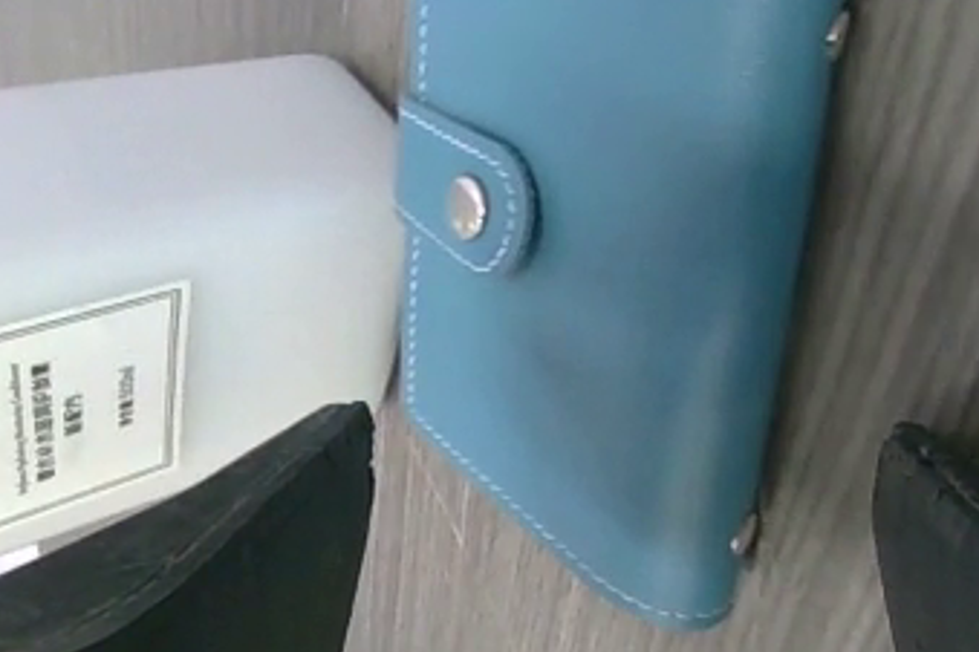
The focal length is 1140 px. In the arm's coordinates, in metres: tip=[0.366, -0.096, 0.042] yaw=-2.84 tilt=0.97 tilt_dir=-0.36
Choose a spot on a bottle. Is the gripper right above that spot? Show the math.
Bottle: pixel (15, 310)
Spot straight below the gripper: (668, 425)
Offset right in the picture ≈ -0.074 m
Offset up in the picture ≈ 0.011 m
Picture right, in the arm's axes = (cos(yaw), sin(yaw)) = (cos(-2.84), sin(-2.84)) = (-0.955, -0.297)
Picture up, in the arm's axes = (-sin(yaw), cos(yaw)) = (0.297, -0.955)
Move = offset right * picture right + offset up * picture up = -0.074 * (-0.955, -0.297) + 0.011 * (0.297, -0.955) = (0.074, 0.011) m
New position = tip + move = (0.366, -0.096) + (0.074, 0.011) = (0.440, -0.085) m
Distance to move = sqrt(0.074^2 + 0.011^2) = 0.075 m
Lined up (within 0.02 m)? 0.075 >= 0.02, so no
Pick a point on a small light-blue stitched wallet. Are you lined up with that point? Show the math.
Small light-blue stitched wallet: pixel (613, 113)
Spot straight below the gripper: (668, 425)
Offset right in the picture ≈ -0.010 m
Offset up in the picture ≈ 0.042 m
Picture right, in the arm's axes = (cos(yaw), sin(yaw)) = (cos(-2.84), sin(-2.84)) = (-0.955, -0.297)
Picture up, in the arm's axes = (-sin(yaw), cos(yaw)) = (0.297, -0.955)
Move = offset right * picture right + offset up * picture up = -0.010 * (-0.955, -0.297) + 0.042 * (0.297, -0.955) = (0.022, -0.037) m
New position = tip + move = (0.366, -0.096) + (0.022, -0.037) = (0.388, -0.133) m
Distance to move = sqrt(0.022^2 + (-0.037)^2) = 0.043 m
Lined up (within 0.02 m)? 0.043 >= 0.02, so no
